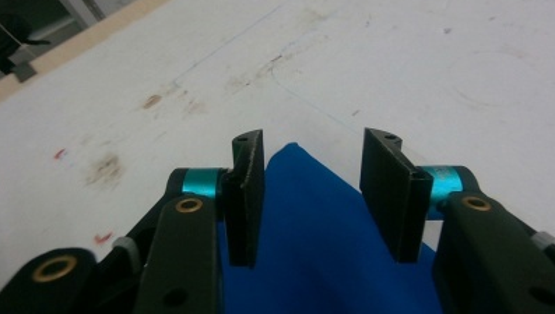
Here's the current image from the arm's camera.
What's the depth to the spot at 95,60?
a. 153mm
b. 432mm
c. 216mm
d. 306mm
d
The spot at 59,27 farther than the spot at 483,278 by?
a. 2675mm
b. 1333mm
b
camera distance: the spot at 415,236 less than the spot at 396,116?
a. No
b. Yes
b
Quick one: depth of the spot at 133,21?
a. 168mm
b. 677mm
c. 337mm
c
